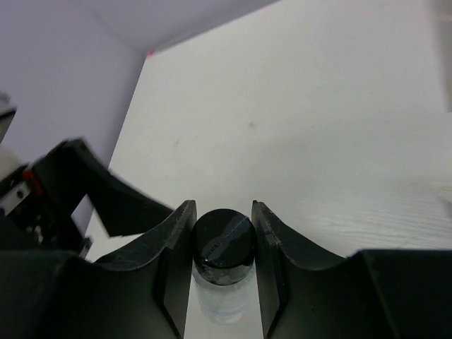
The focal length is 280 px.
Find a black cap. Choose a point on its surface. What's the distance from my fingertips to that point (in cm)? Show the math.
Where the fingertips would meet: pixel (223, 207), depth ≈ 14.9 cm
Black cap: pixel (223, 234), depth ≈ 12.3 cm
Ahead = object depth - fingertip depth = 12.3 - 14.9 = -2.6 cm
Right of the fingertips ≈ 0.0 cm
Down from the fingertips ≈ 0.9 cm
Total distance = sqrt(ahead^2 + right^2 + down^2) = sqrt((-2.6)^2 + 0.0^2 + 0.9^2) = 2.8 cm
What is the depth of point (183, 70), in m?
0.67
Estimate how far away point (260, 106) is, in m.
0.46
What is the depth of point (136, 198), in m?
0.25
